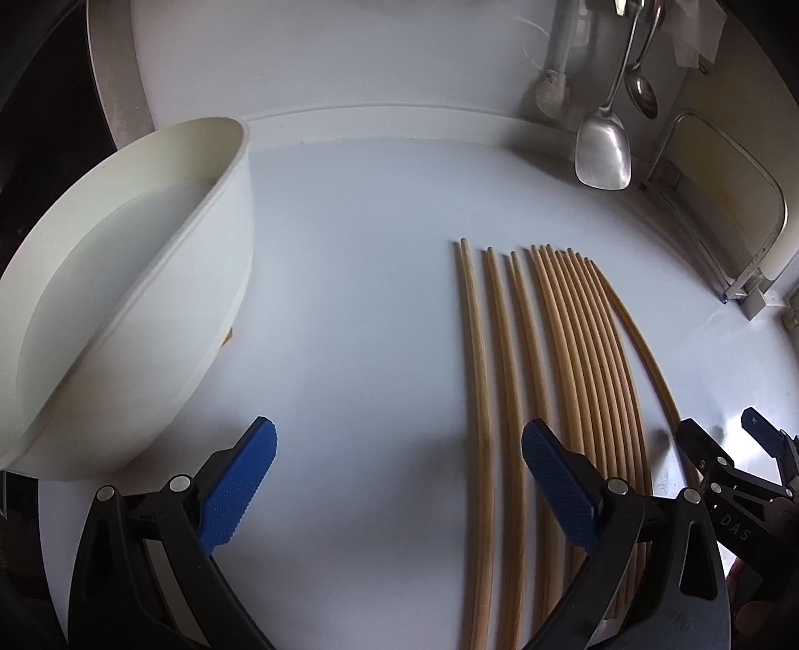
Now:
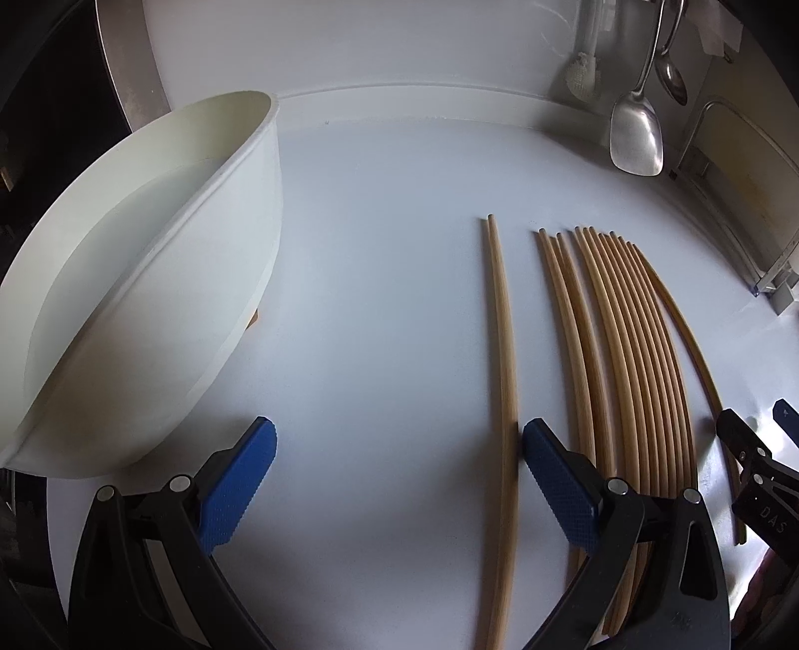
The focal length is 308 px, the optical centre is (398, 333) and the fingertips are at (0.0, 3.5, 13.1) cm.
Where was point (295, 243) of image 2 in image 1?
[268, 263]
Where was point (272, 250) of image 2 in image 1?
[245, 272]
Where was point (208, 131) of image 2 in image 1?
[186, 153]
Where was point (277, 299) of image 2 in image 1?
[253, 314]
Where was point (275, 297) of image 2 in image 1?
[251, 312]
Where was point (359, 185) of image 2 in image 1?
[327, 207]
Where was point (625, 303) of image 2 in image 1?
[577, 318]
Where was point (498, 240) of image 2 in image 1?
[470, 261]
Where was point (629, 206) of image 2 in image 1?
[593, 221]
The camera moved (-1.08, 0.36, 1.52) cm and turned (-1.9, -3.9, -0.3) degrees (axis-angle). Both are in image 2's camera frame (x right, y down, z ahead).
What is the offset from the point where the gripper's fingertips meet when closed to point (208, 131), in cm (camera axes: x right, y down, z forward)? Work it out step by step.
In image 1: (186, 153)
Lens distortion: too large to triangulate
Depth by eye: about 17.4 cm
Right of the camera: about -15.6 cm
Down from the camera: about -16.6 cm
Offset = (right, down, depth) - fingertips = (-15.6, -16.6, 17.4) - (0.0, 3.5, 13.1) = (-15.6, -20.1, 4.3) cm
Is that point where the fingertips would close? no
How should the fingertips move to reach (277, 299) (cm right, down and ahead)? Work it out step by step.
In image 1: (253, 314)
Lens distortion: small
With the camera's turn undone = (253, 314) rotated by (1.9, 3.9, 0.3) degrees = (278, 304)
Parallax in y = 304 - 299 = 5 px, too small to triangulate
Depth by eye: about 14.8 cm
Right of the camera: about -6.2 cm
Down from the camera: about -1.7 cm
Offset = (right, down, depth) - fingertips = (-6.2, -1.7, 14.8) - (0.0, 3.5, 13.1) = (-6.2, -5.2, 1.7) cm
Is that point where the fingertips would close? no
